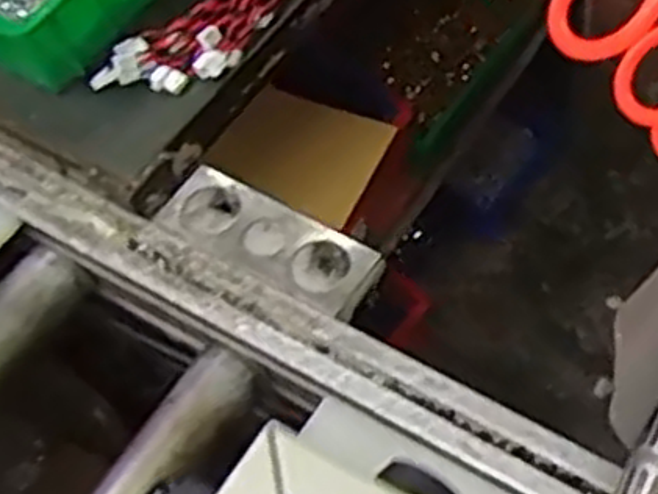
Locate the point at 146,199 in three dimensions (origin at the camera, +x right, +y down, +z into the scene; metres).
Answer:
(-0.119, -0.033, 0.702)

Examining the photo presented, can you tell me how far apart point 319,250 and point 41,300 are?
0.602ft

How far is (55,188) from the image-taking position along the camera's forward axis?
0.726 metres

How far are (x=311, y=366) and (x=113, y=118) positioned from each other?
0.753 ft

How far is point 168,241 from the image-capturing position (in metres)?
0.687

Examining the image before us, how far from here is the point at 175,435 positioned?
2.077ft

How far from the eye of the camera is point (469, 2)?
1.212 m

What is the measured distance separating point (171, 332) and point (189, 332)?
29 mm

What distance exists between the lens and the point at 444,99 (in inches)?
45.30

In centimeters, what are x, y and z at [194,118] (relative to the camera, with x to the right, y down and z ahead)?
(-9.1, -9.0, 72.0)

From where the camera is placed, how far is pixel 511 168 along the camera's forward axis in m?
1.506

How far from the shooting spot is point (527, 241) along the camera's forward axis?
4.911 ft

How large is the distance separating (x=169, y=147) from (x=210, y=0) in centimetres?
12.9

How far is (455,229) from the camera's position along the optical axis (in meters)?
1.457

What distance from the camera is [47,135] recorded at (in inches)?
28.94

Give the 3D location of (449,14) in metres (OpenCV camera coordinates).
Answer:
(0.147, -0.283, 1.205)

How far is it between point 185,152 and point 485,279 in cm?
79.5

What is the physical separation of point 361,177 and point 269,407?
0.605 meters
